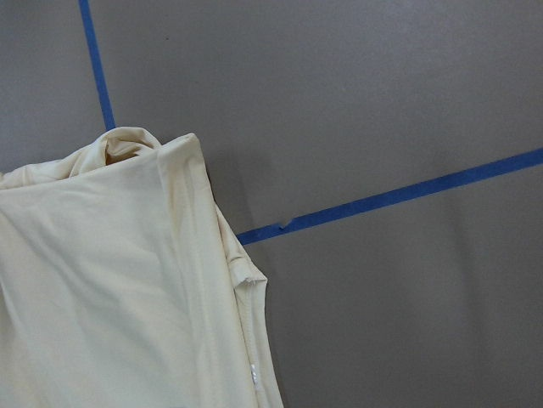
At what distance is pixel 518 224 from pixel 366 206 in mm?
100

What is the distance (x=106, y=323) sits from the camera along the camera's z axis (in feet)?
1.050

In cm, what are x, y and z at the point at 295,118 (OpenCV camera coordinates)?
(1.8, -6.5, 30.4)

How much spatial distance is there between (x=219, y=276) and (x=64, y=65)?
0.256 meters

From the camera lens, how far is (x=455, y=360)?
0.885 feet

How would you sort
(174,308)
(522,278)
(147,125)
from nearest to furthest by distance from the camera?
(522,278) < (174,308) < (147,125)

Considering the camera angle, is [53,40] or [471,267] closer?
[471,267]

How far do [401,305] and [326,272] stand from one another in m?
0.058

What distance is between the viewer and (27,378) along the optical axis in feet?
1.114

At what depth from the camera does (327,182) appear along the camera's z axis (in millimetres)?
296

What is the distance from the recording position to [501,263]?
0.265 m

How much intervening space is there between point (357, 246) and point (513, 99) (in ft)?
0.482

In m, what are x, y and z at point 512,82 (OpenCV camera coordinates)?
(0.165, -0.083, 0.269)

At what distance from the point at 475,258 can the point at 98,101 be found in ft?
1.106

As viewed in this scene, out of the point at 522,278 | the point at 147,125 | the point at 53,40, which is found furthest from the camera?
the point at 53,40

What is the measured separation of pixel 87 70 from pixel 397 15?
0.900ft

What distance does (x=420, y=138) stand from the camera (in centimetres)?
28.2

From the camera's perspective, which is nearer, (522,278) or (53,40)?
(522,278)

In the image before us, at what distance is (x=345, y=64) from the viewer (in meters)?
0.297

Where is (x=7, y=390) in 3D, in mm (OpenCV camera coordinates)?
(-235, 166, 344)

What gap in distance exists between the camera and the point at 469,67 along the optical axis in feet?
0.908

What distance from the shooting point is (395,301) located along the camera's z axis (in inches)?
11.06
